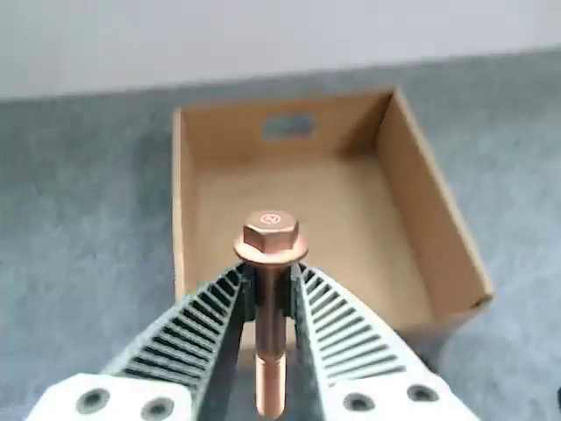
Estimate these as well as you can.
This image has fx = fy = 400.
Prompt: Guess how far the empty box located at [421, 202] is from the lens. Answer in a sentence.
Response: Looking through the camera, the empty box located at [421, 202] is about 28.6 centimetres away.

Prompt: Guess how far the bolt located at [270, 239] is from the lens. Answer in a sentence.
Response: Looking through the camera, the bolt located at [270, 239] is about 10.2 centimetres away.

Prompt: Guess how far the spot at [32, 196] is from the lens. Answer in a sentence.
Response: Looking through the camera, the spot at [32, 196] is about 32.4 centimetres away.

